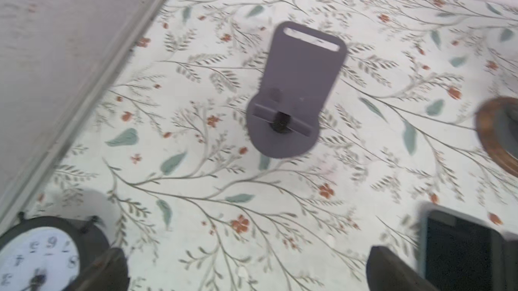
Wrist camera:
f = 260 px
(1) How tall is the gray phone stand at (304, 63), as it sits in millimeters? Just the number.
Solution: 114
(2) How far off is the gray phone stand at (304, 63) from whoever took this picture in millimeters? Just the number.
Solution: 202
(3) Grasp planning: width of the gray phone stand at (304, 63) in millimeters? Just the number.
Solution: 56
